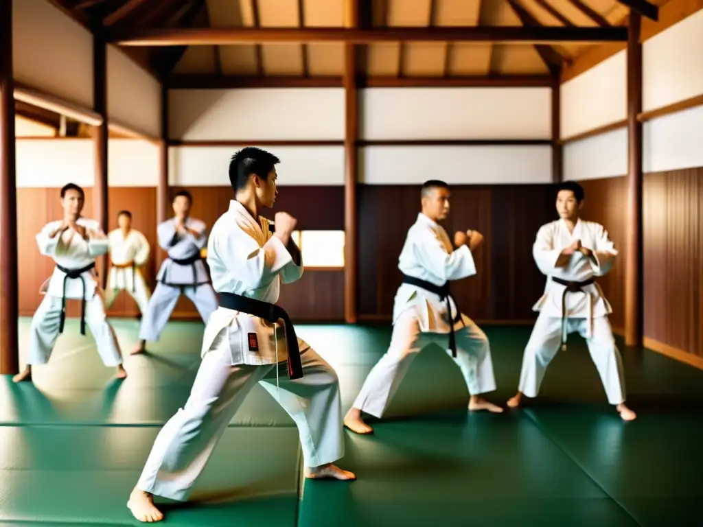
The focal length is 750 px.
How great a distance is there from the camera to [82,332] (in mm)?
5152

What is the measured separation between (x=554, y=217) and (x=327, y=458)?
619 cm

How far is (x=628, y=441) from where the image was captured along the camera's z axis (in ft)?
12.2

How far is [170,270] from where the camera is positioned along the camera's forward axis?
621 centimetres

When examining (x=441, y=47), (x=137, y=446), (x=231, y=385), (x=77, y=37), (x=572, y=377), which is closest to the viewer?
(x=231, y=385)

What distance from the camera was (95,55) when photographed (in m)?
6.92

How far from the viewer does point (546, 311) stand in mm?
4316

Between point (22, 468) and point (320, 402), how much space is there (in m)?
1.33

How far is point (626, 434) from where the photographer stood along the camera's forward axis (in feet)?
12.6

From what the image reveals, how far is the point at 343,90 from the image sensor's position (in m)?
8.77

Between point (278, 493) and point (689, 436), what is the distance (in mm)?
2170

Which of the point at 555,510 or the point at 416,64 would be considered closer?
the point at 555,510

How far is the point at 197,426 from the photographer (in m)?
2.68

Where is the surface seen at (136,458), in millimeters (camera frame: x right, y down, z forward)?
(-962, 875, 3363)

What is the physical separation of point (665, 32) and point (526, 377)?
140 inches

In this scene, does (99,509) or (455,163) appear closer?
(99,509)

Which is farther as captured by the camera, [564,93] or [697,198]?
[564,93]

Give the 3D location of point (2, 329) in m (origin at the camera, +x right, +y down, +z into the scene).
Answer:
(-2.44, 0.46, 5.25)

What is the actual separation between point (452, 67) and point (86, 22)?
160 inches

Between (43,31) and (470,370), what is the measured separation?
13.7 ft

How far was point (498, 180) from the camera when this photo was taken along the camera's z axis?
8688 millimetres

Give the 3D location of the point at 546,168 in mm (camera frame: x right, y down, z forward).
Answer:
(2259, -1100, 8680)

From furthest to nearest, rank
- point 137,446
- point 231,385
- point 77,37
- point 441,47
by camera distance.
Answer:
point 441,47 → point 77,37 → point 137,446 → point 231,385
